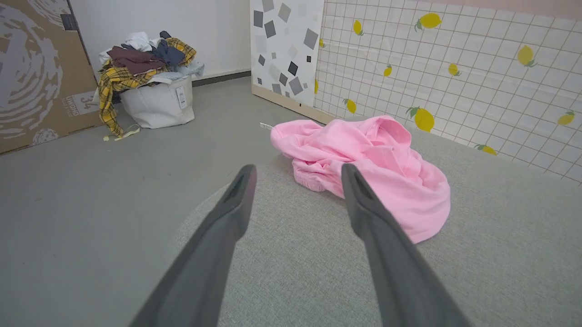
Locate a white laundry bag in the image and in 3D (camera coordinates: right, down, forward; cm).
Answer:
[156,102], at (-65.2, -25.9, 108.3)

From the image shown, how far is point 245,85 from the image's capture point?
185.3cm

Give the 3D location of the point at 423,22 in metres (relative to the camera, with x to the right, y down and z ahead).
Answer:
(0.485, -0.480, 0.780)

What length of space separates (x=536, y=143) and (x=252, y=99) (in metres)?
1.445

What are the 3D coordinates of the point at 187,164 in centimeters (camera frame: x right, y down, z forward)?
(-44.0, 4.3, 95.9)

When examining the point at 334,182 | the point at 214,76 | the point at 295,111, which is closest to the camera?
the point at 334,182

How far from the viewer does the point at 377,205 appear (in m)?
0.083

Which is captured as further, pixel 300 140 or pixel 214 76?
pixel 214 76

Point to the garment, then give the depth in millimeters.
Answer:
[368,159], 279 millimeters

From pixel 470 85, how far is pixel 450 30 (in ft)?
0.666

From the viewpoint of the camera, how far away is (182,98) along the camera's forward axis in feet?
3.764

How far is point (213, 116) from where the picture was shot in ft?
4.441

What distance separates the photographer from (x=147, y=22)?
1.320m

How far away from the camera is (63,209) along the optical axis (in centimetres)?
73.1

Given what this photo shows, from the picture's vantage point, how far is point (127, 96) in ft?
3.474

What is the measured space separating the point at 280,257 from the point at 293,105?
1214 mm

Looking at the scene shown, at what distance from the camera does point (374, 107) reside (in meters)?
1.030

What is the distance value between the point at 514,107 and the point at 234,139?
1120mm

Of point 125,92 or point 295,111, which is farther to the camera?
point 295,111

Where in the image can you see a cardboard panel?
(32, 72)
